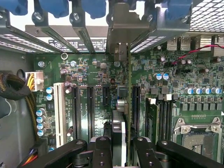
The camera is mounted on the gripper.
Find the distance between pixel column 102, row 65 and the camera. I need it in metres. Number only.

0.184

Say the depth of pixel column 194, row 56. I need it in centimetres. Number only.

19.1

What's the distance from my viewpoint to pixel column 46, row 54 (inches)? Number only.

7.1

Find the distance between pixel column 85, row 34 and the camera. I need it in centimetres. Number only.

9.4

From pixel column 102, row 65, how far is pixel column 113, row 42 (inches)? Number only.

2.8

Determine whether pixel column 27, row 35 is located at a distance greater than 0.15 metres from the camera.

No

